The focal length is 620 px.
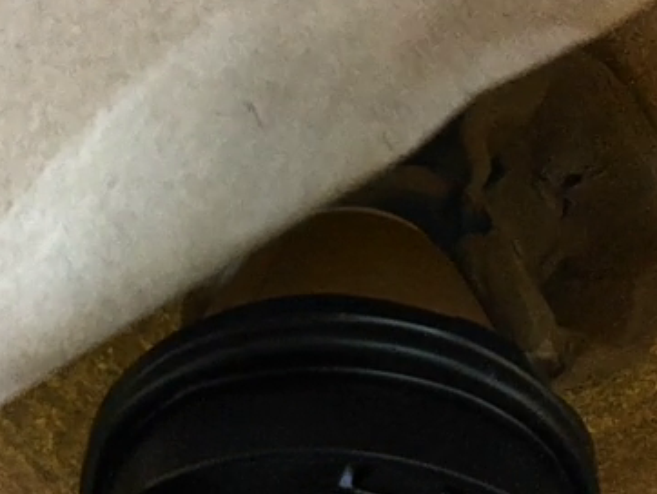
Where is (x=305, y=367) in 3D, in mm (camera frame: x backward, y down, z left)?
(-80, 16, 3)

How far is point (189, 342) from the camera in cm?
8.3

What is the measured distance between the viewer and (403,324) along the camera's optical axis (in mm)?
80

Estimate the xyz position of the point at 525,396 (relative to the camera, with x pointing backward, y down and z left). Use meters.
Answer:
(-0.080, 0.020, -0.027)

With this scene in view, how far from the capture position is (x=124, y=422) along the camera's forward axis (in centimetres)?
8.4

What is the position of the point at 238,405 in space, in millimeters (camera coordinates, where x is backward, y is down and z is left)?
(-78, 20, 12)

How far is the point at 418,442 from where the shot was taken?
7.2 cm

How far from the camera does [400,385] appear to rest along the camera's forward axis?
0.256 ft

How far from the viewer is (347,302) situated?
82 millimetres

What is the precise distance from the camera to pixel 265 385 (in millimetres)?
79

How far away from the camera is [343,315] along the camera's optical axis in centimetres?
8.0

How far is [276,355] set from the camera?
0.080m
